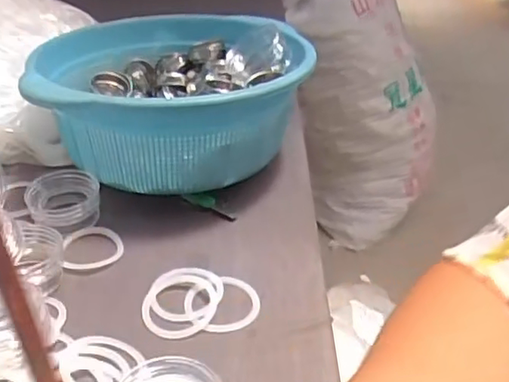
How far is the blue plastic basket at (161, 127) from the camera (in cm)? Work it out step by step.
Edge pixels: (19, 77), (308, 77)
Real size ≈ 30.3 cm
Size in pixels = 308 - 19 = 289 px
Focal length ≈ 590 px
Distance = focal length * real size / size in pixels = 590 * 30.3 / 289 = 61.9 cm
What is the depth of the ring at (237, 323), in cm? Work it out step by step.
Edge pixels: (237, 278), (220, 333)
Real size ≈ 4.4 cm
Size in pixels = sqrt((237 - 220)^2 + (333 - 278)^2) = 58 px
Distance = focal length * real size / size in pixels = 590 * 4.4 / 58 = 44.8 cm
